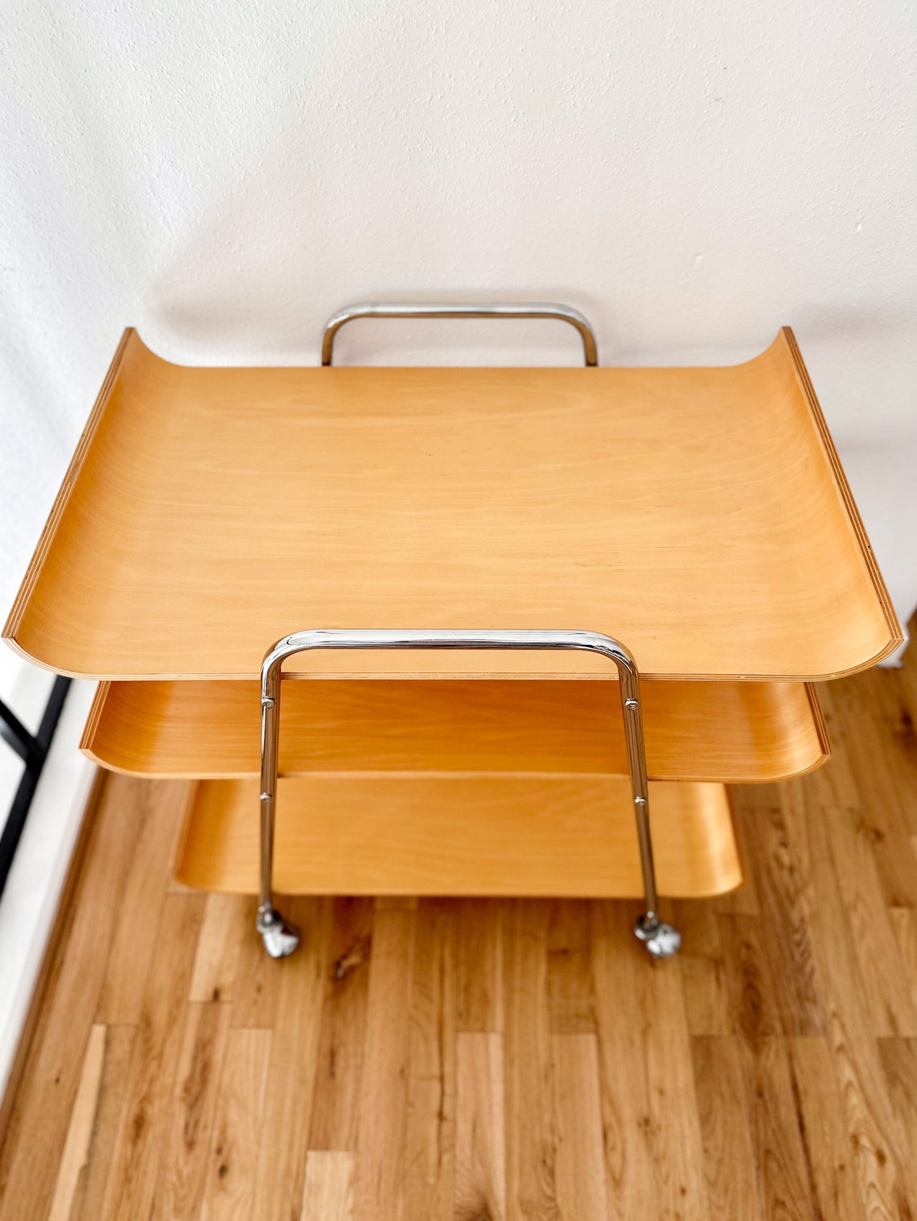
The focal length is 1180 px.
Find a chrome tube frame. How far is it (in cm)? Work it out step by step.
Location: (458, 640)
Edge pixels: (264, 735), (645, 761)
Size in pixels = √((645 − 264)² + (761 − 735)²) = 382 px
Actual size ≈ 32.7 cm
Depth = focal length × actual size ÷ size in pixels = 1180 × 32.7 ÷ 382 = 101.0 cm
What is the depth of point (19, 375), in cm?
126.7
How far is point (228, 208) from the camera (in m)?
1.157
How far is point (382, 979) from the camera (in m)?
1.359
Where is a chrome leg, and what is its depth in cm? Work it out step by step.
Location: (636, 760)
Edge pixels: (627, 667), (659, 958)
Size in pixels = √((659 − 627)² + (958 − 667)²) = 293 px
Actual size ≈ 28.4 cm
Depth = focal length × actual size ÷ size in pixels = 1180 × 28.4 ÷ 293 = 114.4 cm
